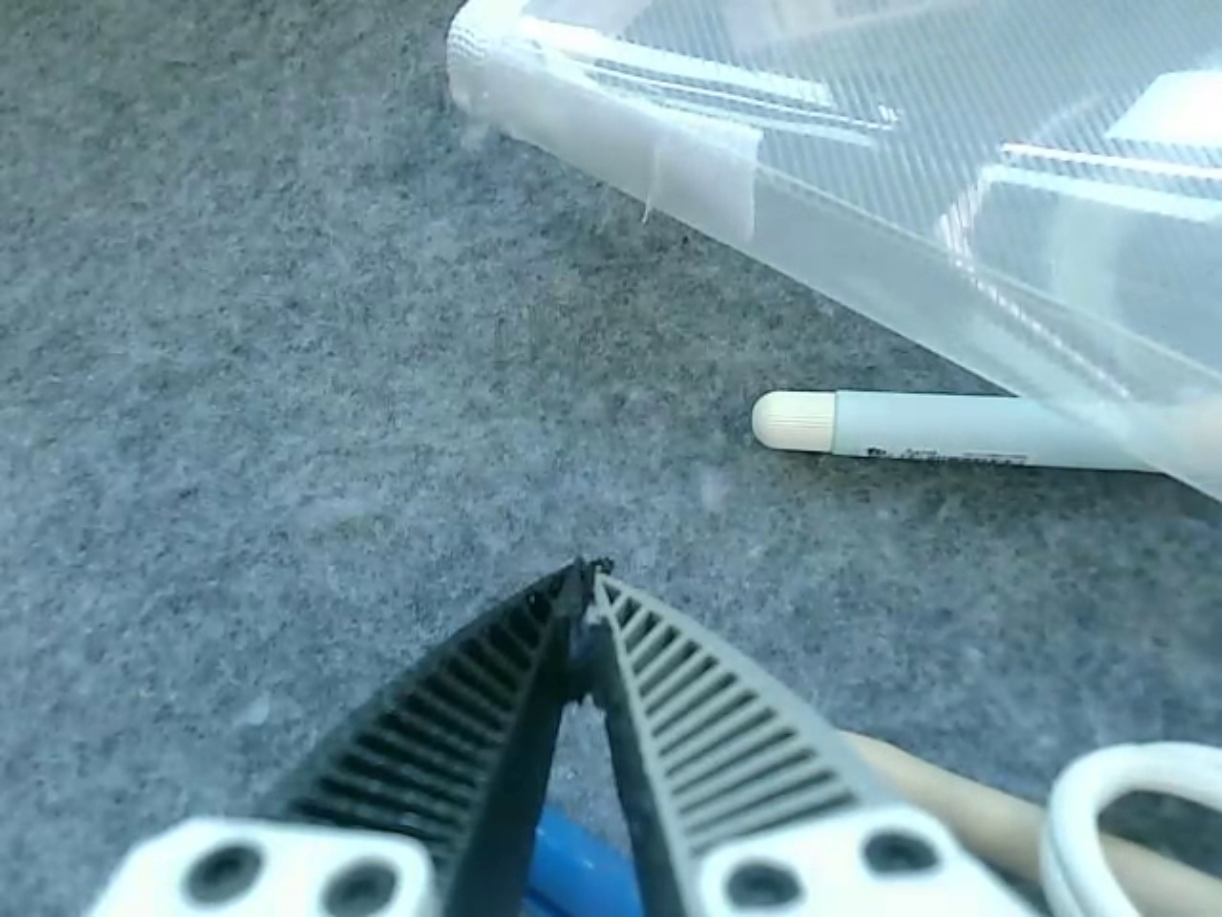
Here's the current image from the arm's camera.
A gripper closing on the pale pen at x=919, y=432 needs an opening of about 1.3 cm.
In this image, the depth of the pale pen at x=919, y=432 is roughly 17.8 cm.
